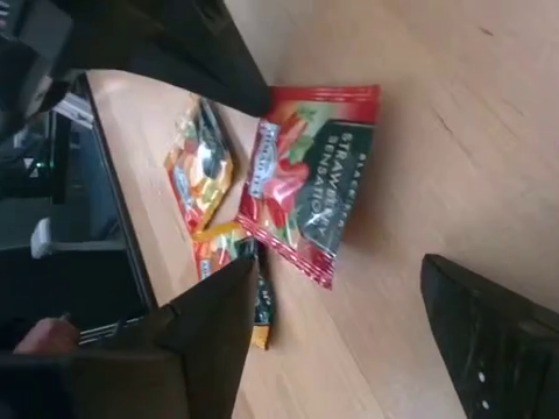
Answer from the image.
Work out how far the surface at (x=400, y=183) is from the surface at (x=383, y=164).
about 0.9 cm
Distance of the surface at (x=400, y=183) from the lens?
about 11.5 cm
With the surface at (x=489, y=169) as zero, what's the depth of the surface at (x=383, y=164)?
about 2.8 cm
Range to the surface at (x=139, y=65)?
about 15.2 cm
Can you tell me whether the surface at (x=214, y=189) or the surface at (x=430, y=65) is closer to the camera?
the surface at (x=430, y=65)
